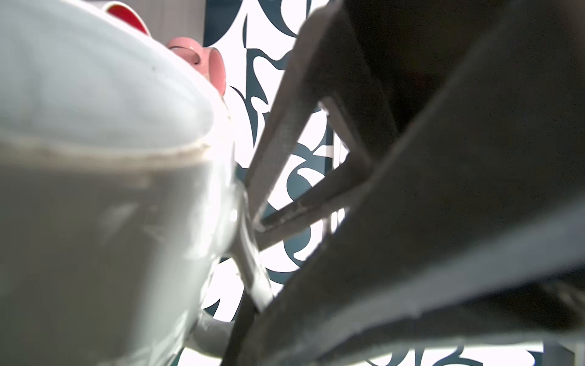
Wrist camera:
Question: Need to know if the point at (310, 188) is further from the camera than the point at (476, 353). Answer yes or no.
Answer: No.

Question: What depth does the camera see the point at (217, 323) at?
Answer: Roughly 0.078m.

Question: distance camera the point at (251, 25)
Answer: Roughly 0.608m.

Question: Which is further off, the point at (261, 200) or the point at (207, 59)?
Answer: The point at (207, 59).

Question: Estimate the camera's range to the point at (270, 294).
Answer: Roughly 0.075m.

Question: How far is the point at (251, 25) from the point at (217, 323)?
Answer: Roughly 0.727m.

